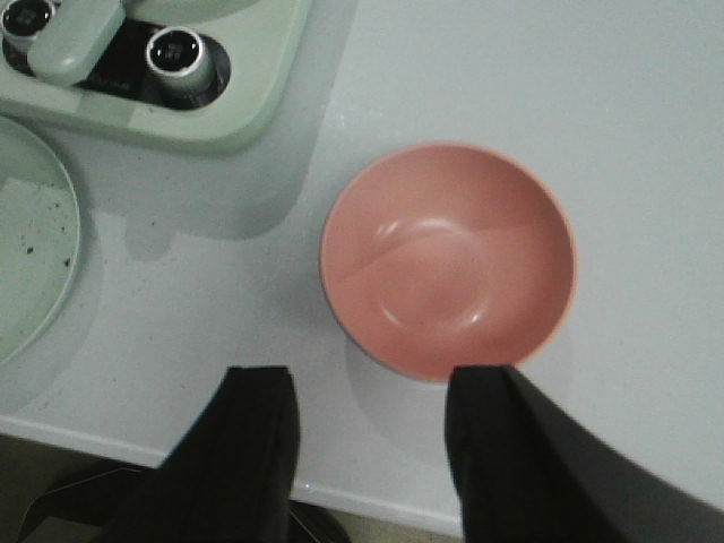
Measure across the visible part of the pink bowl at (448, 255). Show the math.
Actual size ~ 13.5 cm
Edges: (325, 289), (568, 229)
Size in the image = sqrt((568 - 325)**2 + (289 - 229)**2) = 250 px
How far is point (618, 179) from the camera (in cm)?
36.6
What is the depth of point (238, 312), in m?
0.344
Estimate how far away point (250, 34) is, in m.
0.329
